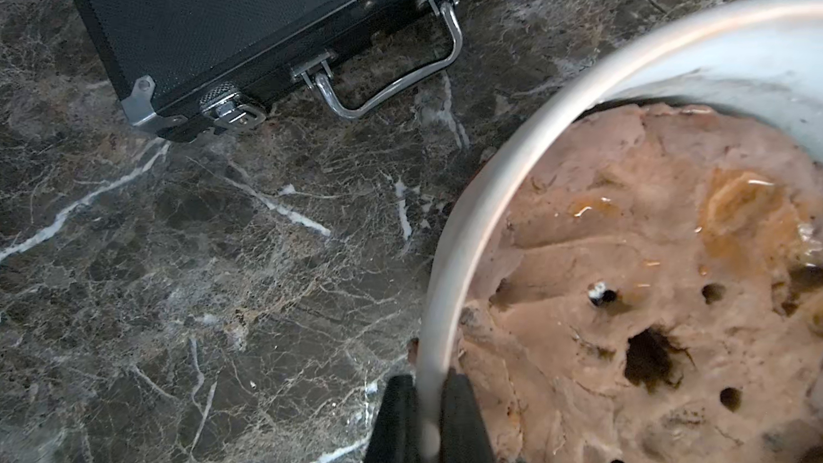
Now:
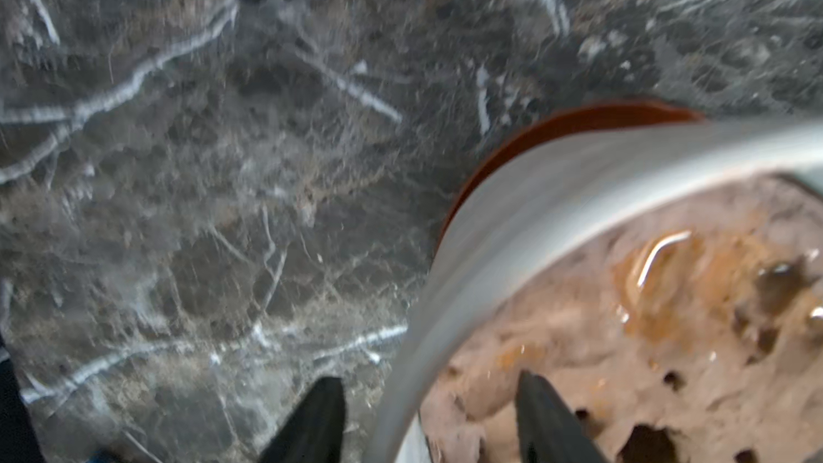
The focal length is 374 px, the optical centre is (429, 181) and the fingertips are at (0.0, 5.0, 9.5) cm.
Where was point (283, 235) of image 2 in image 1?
[213, 363]
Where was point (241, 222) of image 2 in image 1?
[167, 355]
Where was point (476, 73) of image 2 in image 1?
[394, 185]
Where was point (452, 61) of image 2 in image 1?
[373, 177]
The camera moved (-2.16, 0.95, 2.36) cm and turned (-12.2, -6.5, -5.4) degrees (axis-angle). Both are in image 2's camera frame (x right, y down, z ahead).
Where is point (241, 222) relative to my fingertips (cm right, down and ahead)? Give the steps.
Same point in image 1: (167, 355)
Lens distortion: small, but non-square pixels can throw off triangulation
Estimated depth: about 26.7 cm
Right of the camera = (x - centre x) * depth / focal length = (241 - 429) * 26.7 / 374 = -13.4 cm
Down from the camera = (y - centre y) * depth / focal length = (222 - 181) * 26.7 / 374 = 2.9 cm
Offset = (right, down, depth) - fingertips = (-13.4, 2.9, 26.7) - (0.0, 5.0, 9.5) = (-13.4, -2.1, 17.2) cm
Would the fingertips close on that exact spot? no
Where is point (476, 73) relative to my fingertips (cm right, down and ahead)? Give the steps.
Same point in image 1: (394, 185)
Lens distortion: small
With the camera's turn undone = (394, 185) rotated by (12.2, 6.5, 5.4) degrees = (440, 103)
Disparity in x = 440 - 476 = -36 px
Pixels from centre = 440 - 429 = 11 px
Depth = (focal length * move right - pixels from centre * move ahead) / disparity = (374 * (-2.16) - 11 * 2.36) / (-36) = (-807.84 - 25.96) / (-36) = -833.8 / (-36) = 23.2 cm
Right of the camera: about 2.9 cm
Down from the camera: about -6.3 cm
Offset = (right, down, depth) - fingertips = (2.9, -6.3, 23.2) - (0.0, 5.0, 9.5) = (2.9, -11.3, 13.7) cm
Would the fingertips close on that exact spot? no
